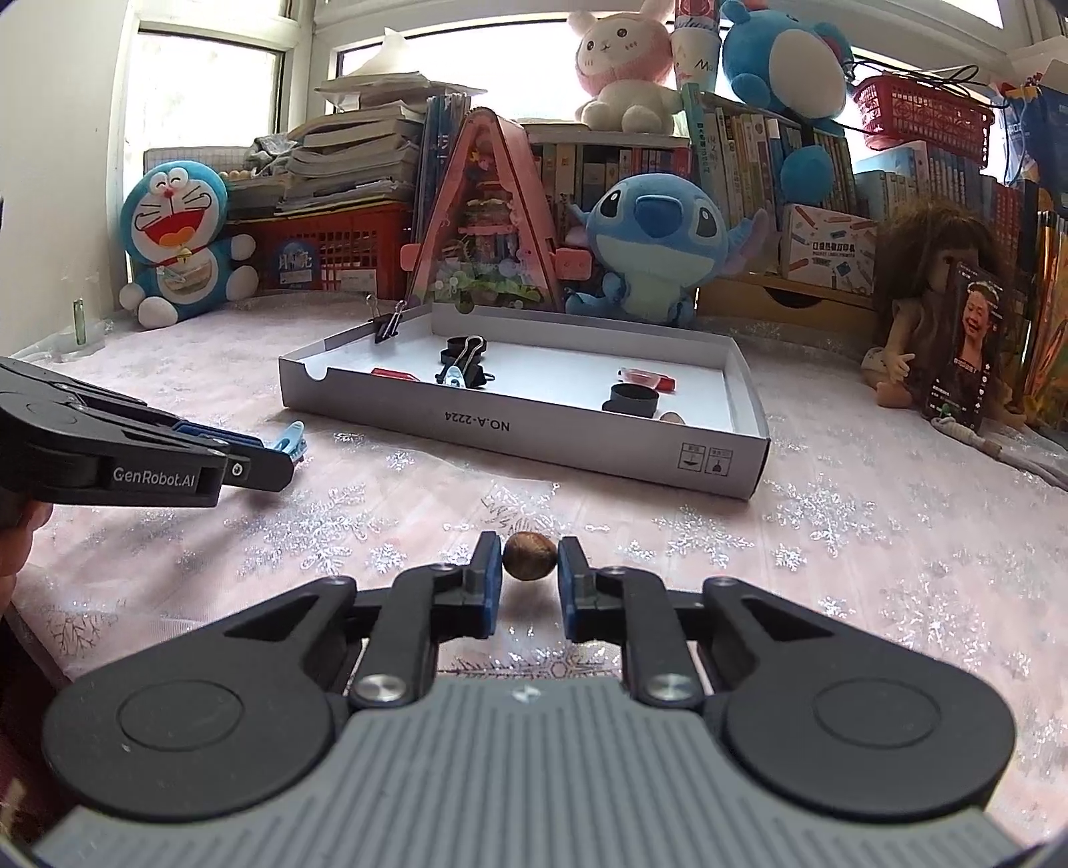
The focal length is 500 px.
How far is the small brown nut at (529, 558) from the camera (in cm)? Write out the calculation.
Real size: about 1.5 cm
Edge pixels: (529, 531), (529, 581)
Size in pixels = 581 - 531 = 50 px
Distance = focal length * real size / size in pixels = 500 * 1.5 / 50 = 15.0 cm
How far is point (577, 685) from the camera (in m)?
0.057
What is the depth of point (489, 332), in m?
0.483
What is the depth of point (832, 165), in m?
0.457
